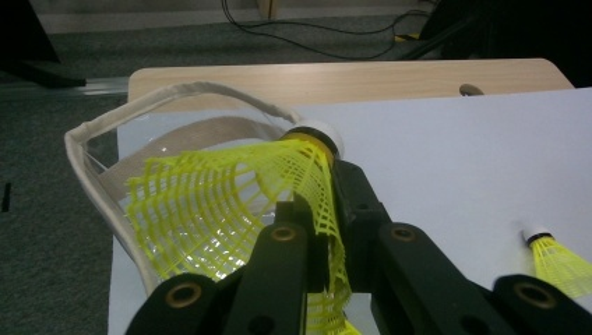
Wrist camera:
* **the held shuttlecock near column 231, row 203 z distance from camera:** 170 mm
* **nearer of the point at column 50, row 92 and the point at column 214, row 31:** the point at column 50, row 92
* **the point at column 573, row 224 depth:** 404 mm
